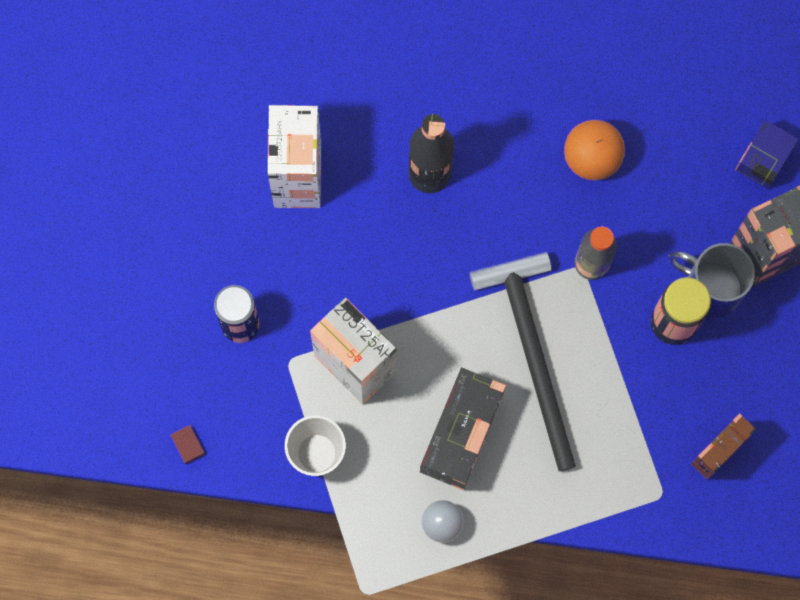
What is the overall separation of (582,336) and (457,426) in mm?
234

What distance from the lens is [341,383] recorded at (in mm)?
3037

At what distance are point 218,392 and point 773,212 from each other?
789mm

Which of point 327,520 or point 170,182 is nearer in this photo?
point 170,182

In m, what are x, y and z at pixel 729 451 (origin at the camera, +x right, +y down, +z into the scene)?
(0.439, 0.202, 2.950)

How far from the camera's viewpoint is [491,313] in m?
3.063

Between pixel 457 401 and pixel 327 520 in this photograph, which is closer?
pixel 457 401

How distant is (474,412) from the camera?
2960 mm

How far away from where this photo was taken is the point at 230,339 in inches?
119.72

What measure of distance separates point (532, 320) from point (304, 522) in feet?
2.407

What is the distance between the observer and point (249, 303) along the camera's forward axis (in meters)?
2.928

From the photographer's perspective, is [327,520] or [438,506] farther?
[327,520]

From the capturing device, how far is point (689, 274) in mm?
3040

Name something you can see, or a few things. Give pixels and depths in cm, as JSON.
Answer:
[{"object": "box", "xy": [766, 154], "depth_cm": 307.1}, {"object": "bottle", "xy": [595, 253], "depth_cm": 295.8}]

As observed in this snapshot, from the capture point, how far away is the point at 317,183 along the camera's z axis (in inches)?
116.90

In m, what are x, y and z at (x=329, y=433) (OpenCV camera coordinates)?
(-0.095, 0.181, 2.996)

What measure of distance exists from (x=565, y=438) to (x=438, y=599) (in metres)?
0.663

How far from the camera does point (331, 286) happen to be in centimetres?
307.1
